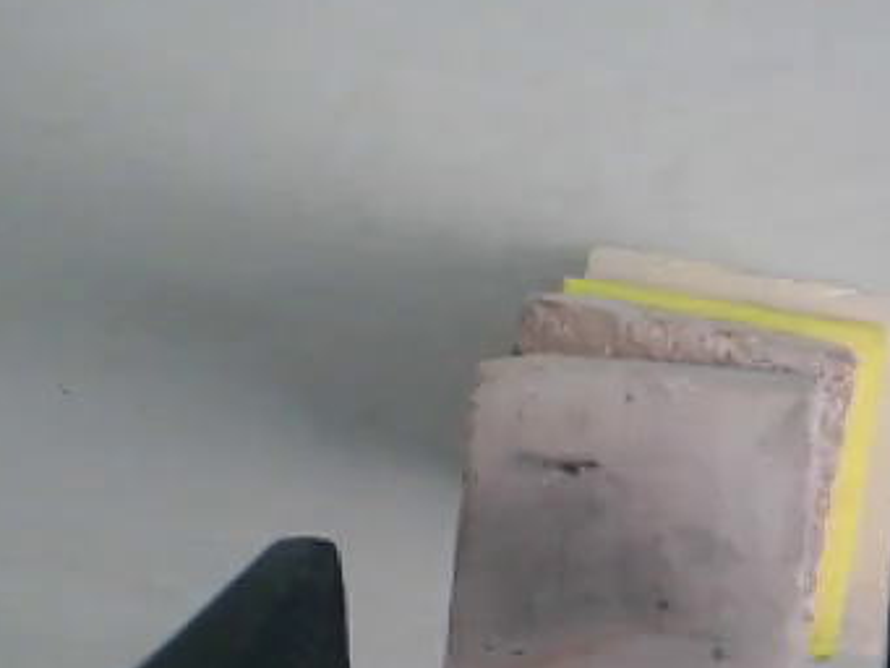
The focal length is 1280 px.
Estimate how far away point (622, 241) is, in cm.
37.9
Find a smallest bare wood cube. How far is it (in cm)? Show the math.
Location: (632, 549)
Opposite edges: (461, 526), (807, 559)
Size in pixels = √((807 − 461)² + (559 − 526)²) = 348 px
Real size ≈ 3.9 cm
Distance = focal length × real size / size in pixels = 1280 × 3.9 / 348 = 14.3 cm
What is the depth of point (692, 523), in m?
0.141
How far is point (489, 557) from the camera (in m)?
0.146
